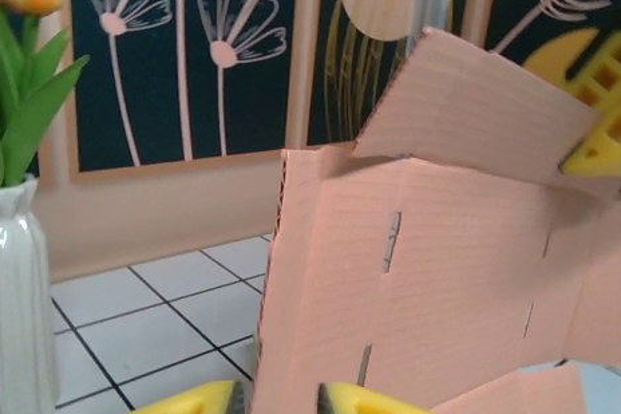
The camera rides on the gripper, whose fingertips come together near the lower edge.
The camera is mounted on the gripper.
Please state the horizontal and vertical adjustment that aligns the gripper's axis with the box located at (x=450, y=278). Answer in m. 0.066 right; 0.041 down
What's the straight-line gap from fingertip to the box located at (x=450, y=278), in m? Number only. 0.130
